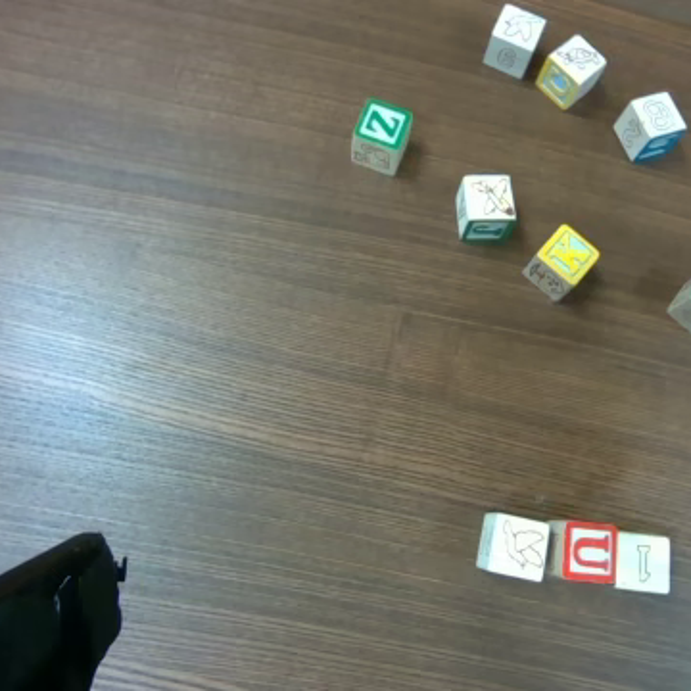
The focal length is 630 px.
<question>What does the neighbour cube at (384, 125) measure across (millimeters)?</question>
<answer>My estimate is 33 millimeters.</answer>
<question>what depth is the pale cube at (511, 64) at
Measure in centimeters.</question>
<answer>Maybe 43.1 centimeters.</answer>
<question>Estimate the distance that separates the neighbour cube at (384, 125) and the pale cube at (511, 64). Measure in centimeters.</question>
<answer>Straight line: 11.5 centimeters.</answer>
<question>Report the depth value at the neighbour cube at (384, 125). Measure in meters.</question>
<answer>0.383 meters or so.</answer>
